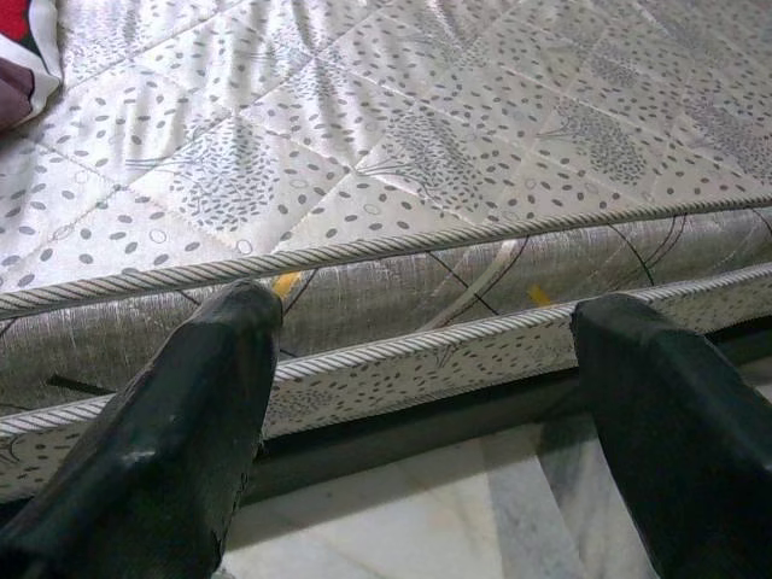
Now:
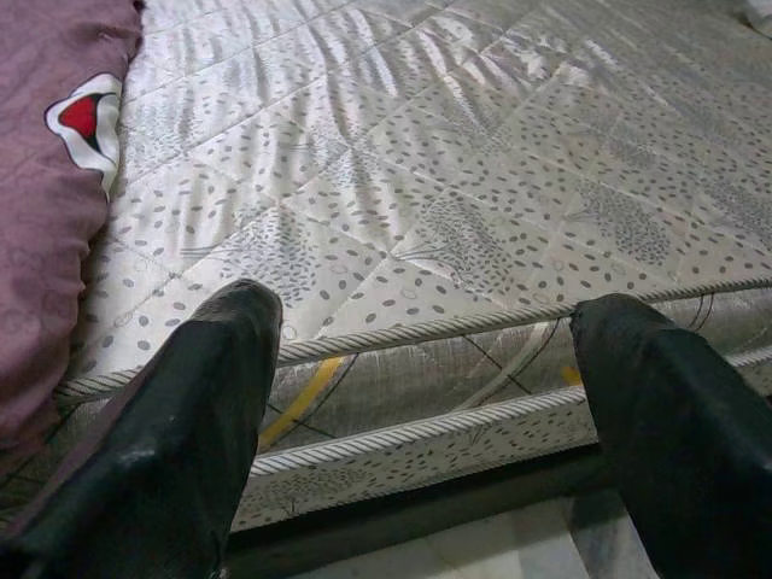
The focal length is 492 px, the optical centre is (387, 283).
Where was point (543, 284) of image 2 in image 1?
[513, 201]
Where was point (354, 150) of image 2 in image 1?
[318, 60]
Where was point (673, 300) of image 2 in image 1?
[646, 221]
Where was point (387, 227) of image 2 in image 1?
[352, 141]
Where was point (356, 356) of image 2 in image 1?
[315, 271]
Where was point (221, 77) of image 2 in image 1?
out of view
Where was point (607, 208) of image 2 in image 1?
[584, 126]
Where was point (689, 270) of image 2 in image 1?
[664, 191]
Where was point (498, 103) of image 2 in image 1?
[476, 14]
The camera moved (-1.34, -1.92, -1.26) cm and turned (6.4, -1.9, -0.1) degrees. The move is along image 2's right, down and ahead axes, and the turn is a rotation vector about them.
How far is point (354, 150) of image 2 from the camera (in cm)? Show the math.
In image 1: (318, 60)
Lens distortion: small
Corrected for the turn = (318, 60) rotated by (-6.4, 1.9, 0.1) degrees = (337, 124)
Shift in y = 124 - 150 = -26 px
Pixels from centre = 124 - 283 = -159 px
Depth = (focal length * move down - pixels from centre * move ahead) / shift = (492 * (-1.92) - (-159) * (-1.26)) / (-26) = (-944.64 - 200.34) / (-26) = -1144.98 / (-26) = 44.0 cm
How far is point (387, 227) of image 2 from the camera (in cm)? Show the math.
In image 1: (352, 141)
Lens distortion: small
Corrected for the turn = (352, 141) rotated by (-6.4, 1.9, 0.1) degrees = (369, 199)
Shift in y = 199 - 227 = -28 px
Pixels from centre = 199 - 283 = -84 px
Depth = (focal length * move down - pixels from centre * move ahead) / shift = (492 * (-1.92) - (-84) * (-1.26)) / (-28) = (-944.64 - 105.84) / (-28) = -1050.48 / (-28) = 37.5 cm
